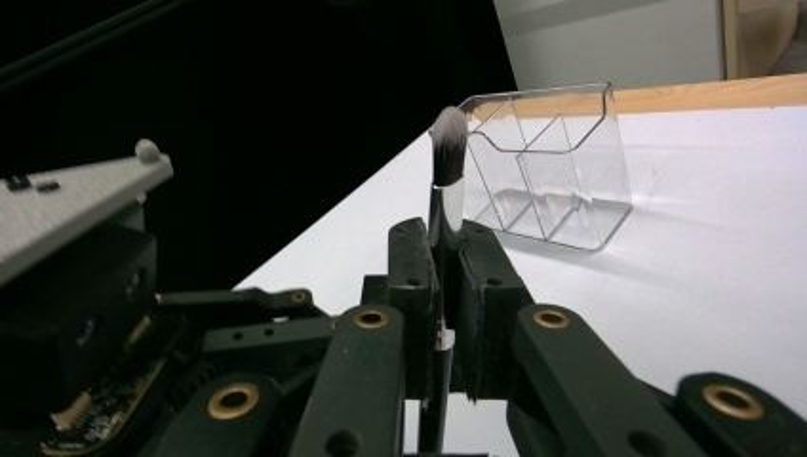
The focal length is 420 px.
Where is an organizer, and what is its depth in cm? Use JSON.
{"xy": [547, 185], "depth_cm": 28.3}
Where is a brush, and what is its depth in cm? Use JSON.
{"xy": [450, 128], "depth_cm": 9.0}
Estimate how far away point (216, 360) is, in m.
0.14
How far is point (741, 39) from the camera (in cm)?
118.5
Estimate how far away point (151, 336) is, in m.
0.13
